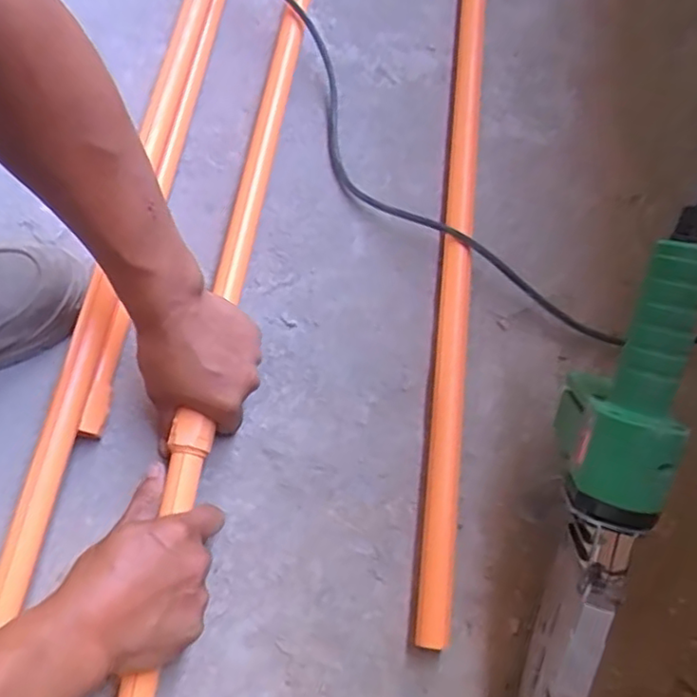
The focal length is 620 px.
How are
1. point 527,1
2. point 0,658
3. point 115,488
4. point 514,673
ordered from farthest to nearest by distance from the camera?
point 527,1 → point 115,488 → point 514,673 → point 0,658

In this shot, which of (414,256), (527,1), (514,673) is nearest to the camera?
(514,673)

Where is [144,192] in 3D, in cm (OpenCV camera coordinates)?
(-13.5, -10.4, 40.9)

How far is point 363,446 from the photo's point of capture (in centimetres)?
52.5

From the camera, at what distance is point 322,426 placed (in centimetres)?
53.1

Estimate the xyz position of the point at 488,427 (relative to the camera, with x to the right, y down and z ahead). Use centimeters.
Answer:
(11.8, 6.7, 52.9)

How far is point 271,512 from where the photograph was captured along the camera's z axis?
51.3cm

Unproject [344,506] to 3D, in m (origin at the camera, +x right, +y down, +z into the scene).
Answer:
(-0.004, 0.129, 0.513)

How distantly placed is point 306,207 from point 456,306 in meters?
0.178

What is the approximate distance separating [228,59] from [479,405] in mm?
480

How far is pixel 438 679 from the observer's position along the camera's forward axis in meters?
0.470

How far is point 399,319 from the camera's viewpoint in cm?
56.3

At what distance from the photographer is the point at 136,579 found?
1.358 feet

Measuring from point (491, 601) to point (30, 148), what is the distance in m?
0.453

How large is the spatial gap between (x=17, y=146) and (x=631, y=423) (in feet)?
1.307

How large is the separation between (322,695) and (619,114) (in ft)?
1.978

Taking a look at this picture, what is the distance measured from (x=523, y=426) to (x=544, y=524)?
3.15 inches

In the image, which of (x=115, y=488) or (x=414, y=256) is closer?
(x=115, y=488)

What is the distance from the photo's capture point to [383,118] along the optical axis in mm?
649

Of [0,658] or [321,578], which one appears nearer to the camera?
[0,658]

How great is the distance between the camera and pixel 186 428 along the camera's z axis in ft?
1.598

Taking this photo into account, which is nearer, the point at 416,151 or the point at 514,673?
the point at 514,673

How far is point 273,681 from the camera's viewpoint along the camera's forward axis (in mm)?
473
